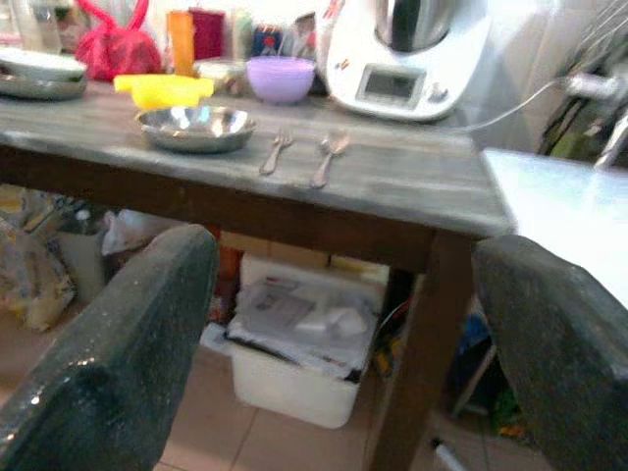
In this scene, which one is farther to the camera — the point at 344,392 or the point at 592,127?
the point at 344,392

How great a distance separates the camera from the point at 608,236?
40.1 centimetres

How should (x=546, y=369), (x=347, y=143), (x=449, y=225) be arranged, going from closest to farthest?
(x=546, y=369)
(x=449, y=225)
(x=347, y=143)

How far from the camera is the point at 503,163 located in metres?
0.624

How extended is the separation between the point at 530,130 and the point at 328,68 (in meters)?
0.557

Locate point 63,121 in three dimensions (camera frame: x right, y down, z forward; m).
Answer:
(-0.356, -0.152, 0.560)

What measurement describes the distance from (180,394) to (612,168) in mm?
778

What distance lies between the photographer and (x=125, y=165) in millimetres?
473

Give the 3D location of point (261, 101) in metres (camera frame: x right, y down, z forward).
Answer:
(-0.112, -0.266, 0.833)

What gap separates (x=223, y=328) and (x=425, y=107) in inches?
33.37

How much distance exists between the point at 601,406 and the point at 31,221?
4.174 ft

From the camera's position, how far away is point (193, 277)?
8.4cm

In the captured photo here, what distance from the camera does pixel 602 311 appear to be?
6.3 cm

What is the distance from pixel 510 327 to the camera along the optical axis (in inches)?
3.33

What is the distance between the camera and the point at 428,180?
1.623ft

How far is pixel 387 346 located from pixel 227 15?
0.954 m

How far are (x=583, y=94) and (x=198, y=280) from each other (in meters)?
0.849

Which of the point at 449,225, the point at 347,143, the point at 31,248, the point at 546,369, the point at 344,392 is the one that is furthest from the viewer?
the point at 31,248

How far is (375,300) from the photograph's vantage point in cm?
99.5

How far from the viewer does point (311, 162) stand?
505 millimetres

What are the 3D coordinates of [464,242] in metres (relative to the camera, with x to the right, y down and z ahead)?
(0.160, 0.015, 0.423)

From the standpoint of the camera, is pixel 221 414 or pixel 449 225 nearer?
pixel 449 225

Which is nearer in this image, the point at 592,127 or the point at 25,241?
the point at 592,127
